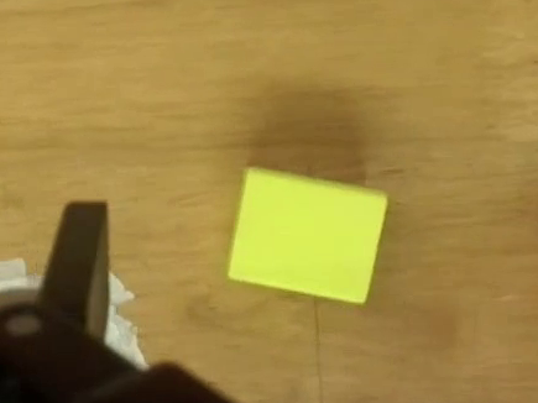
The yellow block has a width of 35 millimetres.
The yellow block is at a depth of 218 millimetres.
